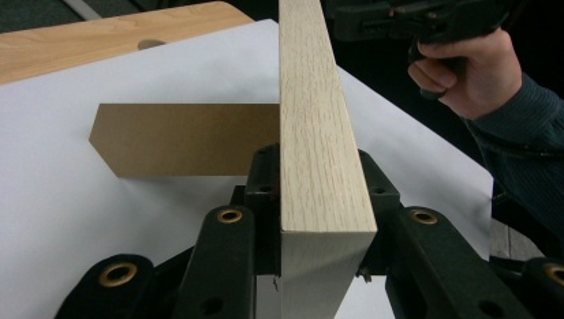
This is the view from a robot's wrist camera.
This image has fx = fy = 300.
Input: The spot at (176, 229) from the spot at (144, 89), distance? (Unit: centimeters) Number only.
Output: 17.7
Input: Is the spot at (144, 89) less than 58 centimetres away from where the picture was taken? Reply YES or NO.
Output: YES
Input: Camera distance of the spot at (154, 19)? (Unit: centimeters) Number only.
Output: 46.3
